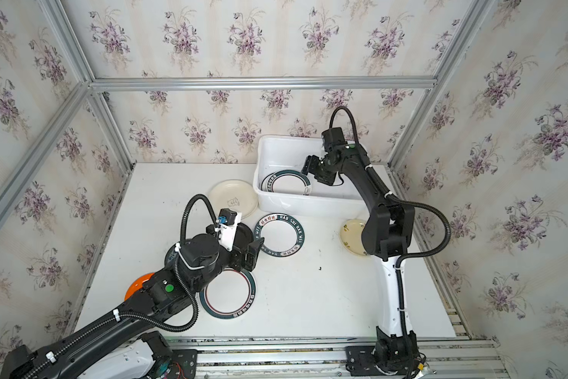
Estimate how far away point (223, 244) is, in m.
0.64
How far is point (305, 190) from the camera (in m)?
1.12
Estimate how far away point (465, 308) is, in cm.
89.8
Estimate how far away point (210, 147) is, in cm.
121.9
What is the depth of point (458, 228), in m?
0.92
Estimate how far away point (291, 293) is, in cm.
88.1
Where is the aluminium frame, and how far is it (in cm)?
(432, 83), 98.8 cm
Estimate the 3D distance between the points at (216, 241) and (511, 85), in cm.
87.1
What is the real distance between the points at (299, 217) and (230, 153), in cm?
42.7
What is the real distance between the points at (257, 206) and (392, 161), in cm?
68.1
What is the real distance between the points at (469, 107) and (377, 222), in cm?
57.5
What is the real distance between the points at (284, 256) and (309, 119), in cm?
57.1
